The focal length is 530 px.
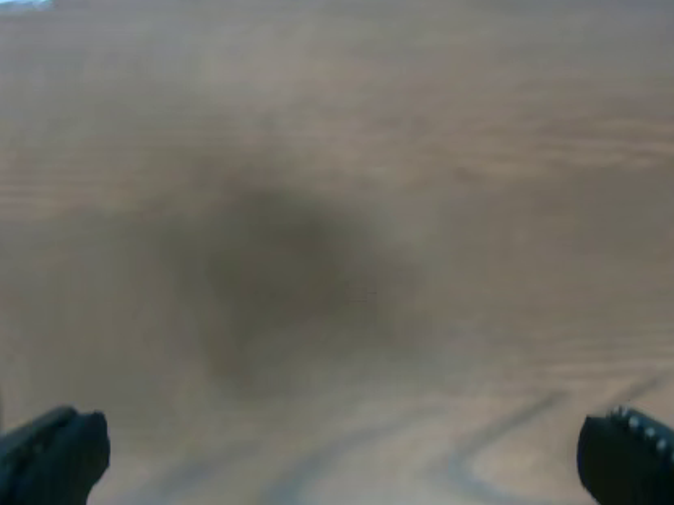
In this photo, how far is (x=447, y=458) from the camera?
0.343m

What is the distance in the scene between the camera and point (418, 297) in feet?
1.275

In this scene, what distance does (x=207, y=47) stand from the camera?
47.4 centimetres

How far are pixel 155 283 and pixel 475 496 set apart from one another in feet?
0.851

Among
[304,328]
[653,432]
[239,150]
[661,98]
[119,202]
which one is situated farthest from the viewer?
[661,98]

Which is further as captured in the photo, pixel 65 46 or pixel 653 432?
pixel 65 46

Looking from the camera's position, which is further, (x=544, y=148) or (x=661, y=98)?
(x=661, y=98)

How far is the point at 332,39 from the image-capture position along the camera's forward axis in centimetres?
49.0

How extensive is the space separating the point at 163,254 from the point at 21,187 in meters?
0.123

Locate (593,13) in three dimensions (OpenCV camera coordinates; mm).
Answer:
(265, -247, 535)

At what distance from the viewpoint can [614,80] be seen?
1.638 ft

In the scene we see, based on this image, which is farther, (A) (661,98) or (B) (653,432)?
(A) (661,98)

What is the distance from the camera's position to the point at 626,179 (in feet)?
1.478

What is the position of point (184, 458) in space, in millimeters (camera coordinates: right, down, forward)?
(-95, 129, 331)

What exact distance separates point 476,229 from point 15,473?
0.382 metres

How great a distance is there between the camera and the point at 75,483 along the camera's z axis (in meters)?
0.084

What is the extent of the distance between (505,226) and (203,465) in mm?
282

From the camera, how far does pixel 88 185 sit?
0.406 metres

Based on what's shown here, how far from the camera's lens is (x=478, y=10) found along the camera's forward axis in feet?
1.716

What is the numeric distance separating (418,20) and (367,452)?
1.303 feet

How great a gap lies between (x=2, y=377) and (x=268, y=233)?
19.9cm

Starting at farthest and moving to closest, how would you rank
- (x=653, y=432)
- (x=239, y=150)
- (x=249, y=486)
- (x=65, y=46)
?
(x=65, y=46)
(x=239, y=150)
(x=249, y=486)
(x=653, y=432)

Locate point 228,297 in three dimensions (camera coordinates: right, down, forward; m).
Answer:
(-0.077, 0.032, 0.377)
